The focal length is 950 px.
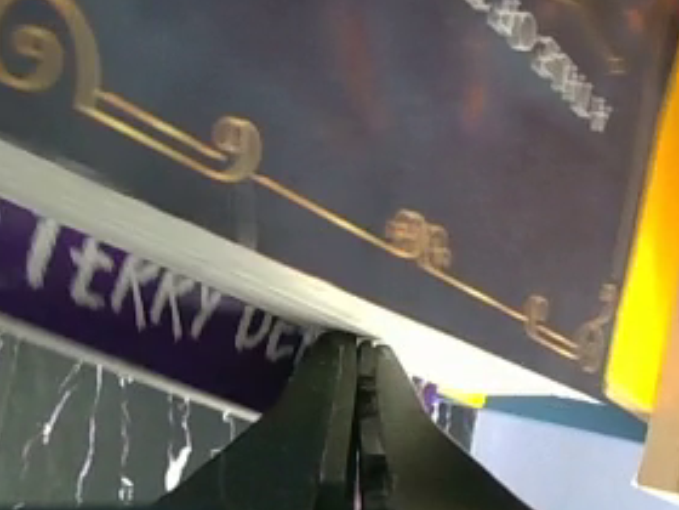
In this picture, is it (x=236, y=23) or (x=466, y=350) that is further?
(x=466, y=350)

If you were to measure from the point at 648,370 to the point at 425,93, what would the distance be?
0.278 meters

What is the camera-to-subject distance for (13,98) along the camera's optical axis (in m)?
0.077

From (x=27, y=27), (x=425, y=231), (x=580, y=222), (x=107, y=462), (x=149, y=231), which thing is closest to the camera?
(x=27, y=27)

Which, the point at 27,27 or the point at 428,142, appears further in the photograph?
the point at 428,142

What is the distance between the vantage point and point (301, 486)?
3.42 inches

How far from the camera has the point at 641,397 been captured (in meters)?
0.362

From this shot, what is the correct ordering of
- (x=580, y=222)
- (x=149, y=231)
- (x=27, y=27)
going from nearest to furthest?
(x=27, y=27) → (x=149, y=231) → (x=580, y=222)

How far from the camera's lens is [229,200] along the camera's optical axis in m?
0.096

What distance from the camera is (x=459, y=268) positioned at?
12.8 cm

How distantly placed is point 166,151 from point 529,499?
2.663ft

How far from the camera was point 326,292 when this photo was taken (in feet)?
0.373

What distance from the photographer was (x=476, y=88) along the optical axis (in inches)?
5.02

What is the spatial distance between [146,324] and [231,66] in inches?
1.52

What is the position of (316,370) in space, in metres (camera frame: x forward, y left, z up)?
(0.125, 0.003, -0.015)

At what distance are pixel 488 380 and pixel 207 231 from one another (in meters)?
0.078

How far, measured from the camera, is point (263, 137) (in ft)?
0.324

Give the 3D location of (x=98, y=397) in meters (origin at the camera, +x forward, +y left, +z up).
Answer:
(0.501, 0.126, -0.074)

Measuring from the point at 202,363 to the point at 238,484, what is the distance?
40mm

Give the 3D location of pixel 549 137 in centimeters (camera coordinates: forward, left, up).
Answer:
(14.3, -3.2, 1.8)

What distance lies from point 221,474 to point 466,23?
0.068 meters

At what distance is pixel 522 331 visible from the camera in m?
0.142

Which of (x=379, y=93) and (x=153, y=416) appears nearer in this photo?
(x=379, y=93)
